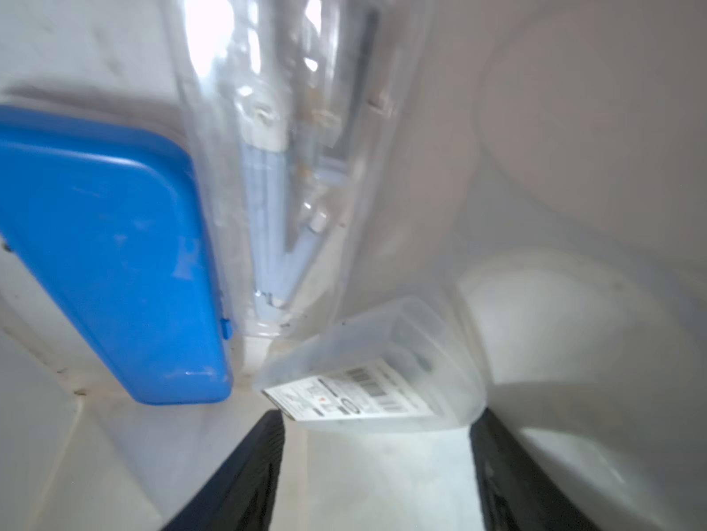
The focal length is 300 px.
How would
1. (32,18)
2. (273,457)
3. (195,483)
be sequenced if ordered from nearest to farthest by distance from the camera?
(32,18) < (273,457) < (195,483)

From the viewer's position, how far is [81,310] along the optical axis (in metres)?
0.13

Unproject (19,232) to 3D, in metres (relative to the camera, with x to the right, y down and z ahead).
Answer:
(-0.104, -0.009, 0.097)

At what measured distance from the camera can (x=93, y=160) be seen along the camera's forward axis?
0.262 ft

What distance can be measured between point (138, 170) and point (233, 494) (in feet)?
0.27

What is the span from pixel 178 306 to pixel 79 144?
0.07 metres

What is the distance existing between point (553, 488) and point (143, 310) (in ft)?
0.50

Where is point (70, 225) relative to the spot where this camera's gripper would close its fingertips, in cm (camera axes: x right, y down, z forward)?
(-9.3, -6.2, 0.1)

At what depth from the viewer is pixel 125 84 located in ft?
0.24

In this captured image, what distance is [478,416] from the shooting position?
0.09 meters

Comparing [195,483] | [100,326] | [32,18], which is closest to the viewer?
[32,18]

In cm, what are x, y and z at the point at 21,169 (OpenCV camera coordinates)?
(-8.6, -2.3, 8.2)

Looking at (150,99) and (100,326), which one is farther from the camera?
(100,326)

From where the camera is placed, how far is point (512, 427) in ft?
0.29

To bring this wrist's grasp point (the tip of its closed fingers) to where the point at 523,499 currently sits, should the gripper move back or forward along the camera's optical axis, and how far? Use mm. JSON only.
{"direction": "back", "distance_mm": 29}

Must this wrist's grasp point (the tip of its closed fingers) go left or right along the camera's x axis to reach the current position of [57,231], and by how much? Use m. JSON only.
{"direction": "left", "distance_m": 0.098}

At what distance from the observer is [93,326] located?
13.7cm

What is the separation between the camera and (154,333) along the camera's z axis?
14.4 cm

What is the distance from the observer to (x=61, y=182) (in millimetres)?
85

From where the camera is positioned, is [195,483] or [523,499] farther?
[195,483]

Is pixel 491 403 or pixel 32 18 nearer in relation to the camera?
pixel 32 18

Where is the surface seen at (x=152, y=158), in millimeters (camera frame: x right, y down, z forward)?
(-56, -28, 85)

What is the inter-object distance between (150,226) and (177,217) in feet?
0.03

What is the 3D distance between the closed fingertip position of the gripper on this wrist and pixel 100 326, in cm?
12.6

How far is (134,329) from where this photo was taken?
0.461 ft

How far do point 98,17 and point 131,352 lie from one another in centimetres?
13.8

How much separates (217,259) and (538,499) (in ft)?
0.39
